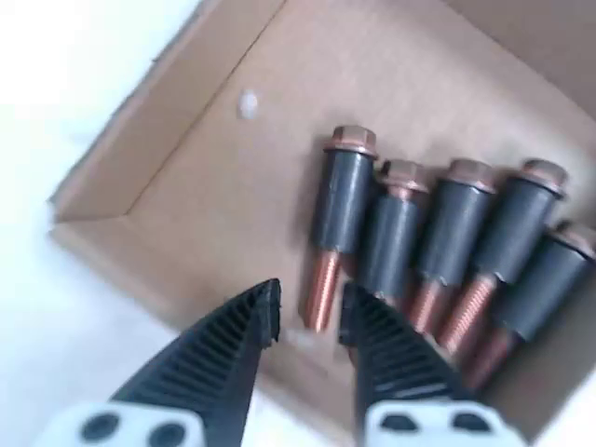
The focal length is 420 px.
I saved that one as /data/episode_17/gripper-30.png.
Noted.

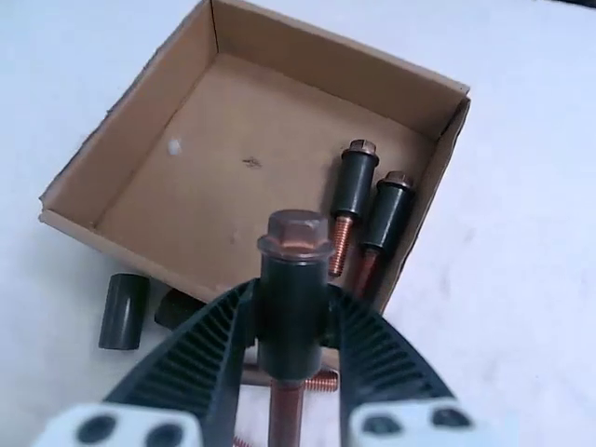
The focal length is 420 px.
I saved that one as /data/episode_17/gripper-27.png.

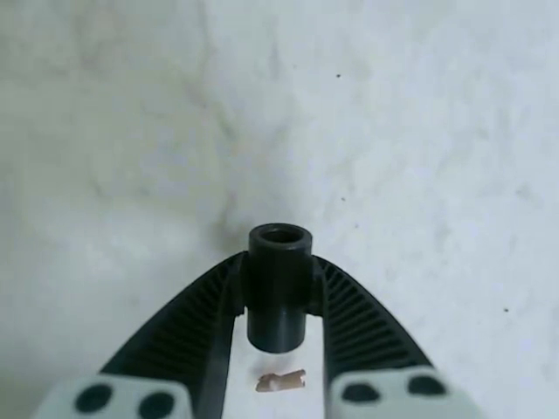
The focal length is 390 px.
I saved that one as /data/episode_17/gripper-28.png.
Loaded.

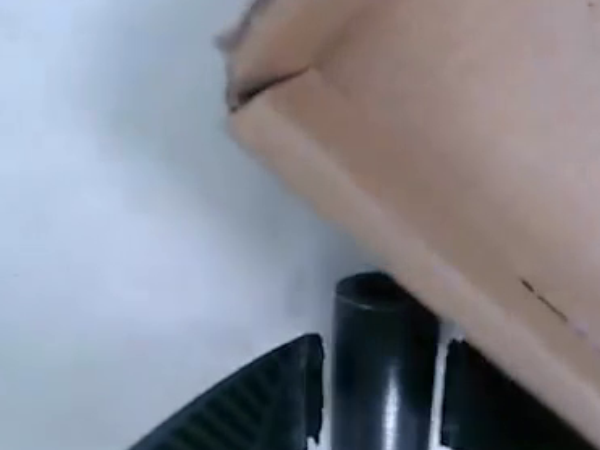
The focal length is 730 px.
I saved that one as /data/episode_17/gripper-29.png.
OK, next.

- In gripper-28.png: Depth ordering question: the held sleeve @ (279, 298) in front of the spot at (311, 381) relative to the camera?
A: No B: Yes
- B
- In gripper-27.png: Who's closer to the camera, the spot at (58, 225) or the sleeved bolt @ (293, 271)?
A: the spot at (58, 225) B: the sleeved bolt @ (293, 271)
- B
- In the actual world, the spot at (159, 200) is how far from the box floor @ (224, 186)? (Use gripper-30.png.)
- 3 cm
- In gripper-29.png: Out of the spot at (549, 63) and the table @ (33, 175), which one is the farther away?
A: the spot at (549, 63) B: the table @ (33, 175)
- B
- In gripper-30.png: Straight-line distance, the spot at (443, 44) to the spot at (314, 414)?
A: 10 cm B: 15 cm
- B
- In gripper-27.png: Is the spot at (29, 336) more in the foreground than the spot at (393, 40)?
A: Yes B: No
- A
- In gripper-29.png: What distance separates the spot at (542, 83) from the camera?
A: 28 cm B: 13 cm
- B
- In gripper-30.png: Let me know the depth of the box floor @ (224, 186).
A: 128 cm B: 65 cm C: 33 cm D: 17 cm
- D
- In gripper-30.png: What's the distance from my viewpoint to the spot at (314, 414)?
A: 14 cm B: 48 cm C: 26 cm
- A
